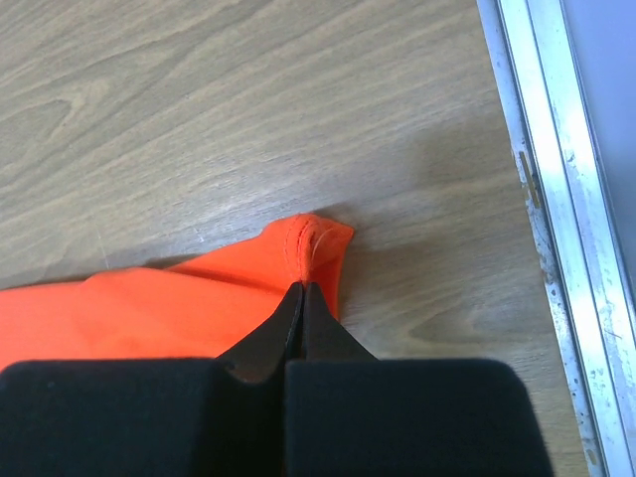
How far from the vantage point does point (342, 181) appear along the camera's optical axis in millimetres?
175

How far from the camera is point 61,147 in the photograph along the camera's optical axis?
22.3 centimetres

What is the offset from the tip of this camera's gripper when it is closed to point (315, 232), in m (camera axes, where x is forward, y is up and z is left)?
(0.020, 0.023, -0.003)

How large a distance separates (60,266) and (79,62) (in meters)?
0.119

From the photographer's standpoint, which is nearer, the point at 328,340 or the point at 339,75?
the point at 328,340

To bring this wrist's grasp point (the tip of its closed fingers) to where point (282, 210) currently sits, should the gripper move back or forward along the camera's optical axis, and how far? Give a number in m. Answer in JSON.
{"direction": "forward", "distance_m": 0.037}

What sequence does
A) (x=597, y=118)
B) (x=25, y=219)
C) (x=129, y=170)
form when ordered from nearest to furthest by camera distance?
(x=597, y=118), (x=129, y=170), (x=25, y=219)

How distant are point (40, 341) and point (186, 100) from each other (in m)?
0.177

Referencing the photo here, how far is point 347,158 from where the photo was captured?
17.3cm

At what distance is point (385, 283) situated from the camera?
0.176m

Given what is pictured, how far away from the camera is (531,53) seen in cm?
14.8

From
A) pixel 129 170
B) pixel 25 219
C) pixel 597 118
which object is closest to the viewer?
pixel 597 118

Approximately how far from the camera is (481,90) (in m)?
0.154

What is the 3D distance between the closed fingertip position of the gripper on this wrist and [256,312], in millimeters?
49

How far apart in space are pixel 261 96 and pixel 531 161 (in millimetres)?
119

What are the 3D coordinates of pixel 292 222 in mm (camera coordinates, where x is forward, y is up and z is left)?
(181, 9, 13)

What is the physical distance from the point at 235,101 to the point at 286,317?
0.396 ft

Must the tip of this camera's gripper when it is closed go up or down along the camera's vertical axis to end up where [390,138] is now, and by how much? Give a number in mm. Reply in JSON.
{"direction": "up", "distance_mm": 63}

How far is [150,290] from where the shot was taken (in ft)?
0.679

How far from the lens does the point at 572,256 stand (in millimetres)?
154

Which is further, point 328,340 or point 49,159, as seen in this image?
point 49,159

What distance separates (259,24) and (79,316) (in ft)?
0.618

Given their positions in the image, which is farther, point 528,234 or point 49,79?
point 49,79

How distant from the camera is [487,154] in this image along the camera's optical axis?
6.17 inches

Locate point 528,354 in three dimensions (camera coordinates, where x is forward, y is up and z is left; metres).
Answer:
(0.162, -0.047, -0.087)

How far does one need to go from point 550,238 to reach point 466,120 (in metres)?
0.057

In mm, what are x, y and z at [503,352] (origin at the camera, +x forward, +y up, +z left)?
(165, -47, -77)
